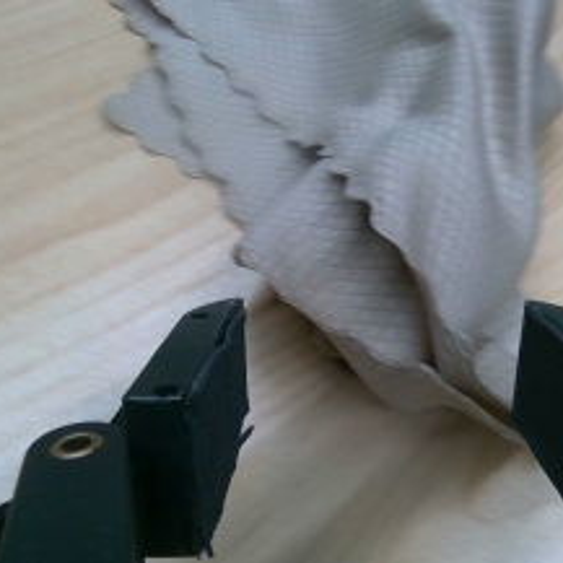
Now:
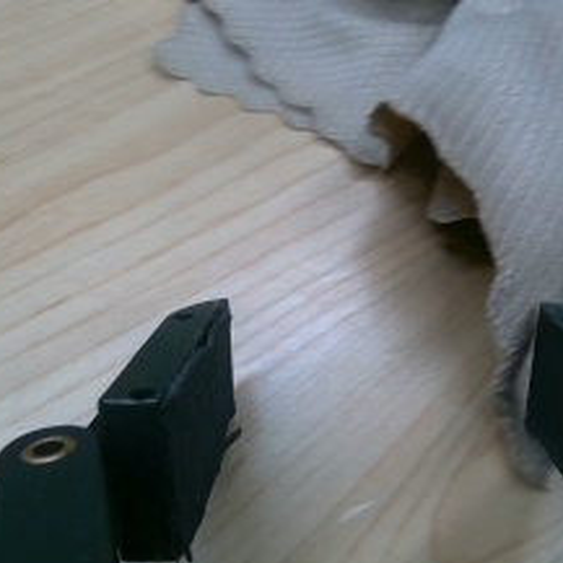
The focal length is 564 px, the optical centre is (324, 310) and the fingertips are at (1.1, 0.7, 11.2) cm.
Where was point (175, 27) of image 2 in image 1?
[129, 85]
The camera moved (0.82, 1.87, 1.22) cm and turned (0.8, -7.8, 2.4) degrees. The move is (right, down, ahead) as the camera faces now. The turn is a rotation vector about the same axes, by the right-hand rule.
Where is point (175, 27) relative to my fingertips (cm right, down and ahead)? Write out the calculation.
Same point in image 1: (129, 85)
Lens distortion: small
Corrected for the turn = (129, 85) rotated by (-0.8, 7.8, -2.4) degrees = (204, 109)
Parallax in y = 109 - 27 = 82 px
Pixels from centre = 109 - 310 = -201 px
Depth = (focal length * move down - pixels from centre * move ahead) / parallax = (564 * 1.87 - (-201) * 1.22) / 82 = (1054.68 - (-245.22)) / 82 = 1299.9 / 82 = 15.9 cm
Right of the camera ≈ -4.3 cm
Down from the camera ≈ -8.1 cm
Offset = (right, down, depth) - fingertips = (-4.3, -8.1, 15.9) - (1.1, 0.7, 11.2) = (-5.4, -8.8, 4.7) cm
Would closing now pinch that exact spot? no
